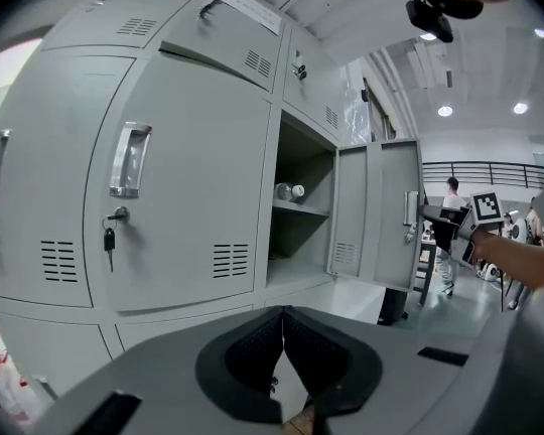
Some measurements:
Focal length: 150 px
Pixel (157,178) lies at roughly 197 millimeters from the camera.
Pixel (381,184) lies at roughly 375 millimeters from the camera.
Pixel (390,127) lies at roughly 4009 millimeters from the camera.
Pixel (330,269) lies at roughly 463 millimeters from the camera.
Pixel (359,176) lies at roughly 425 millimeters from the camera.
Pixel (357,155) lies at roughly 432 millimeters from the camera.
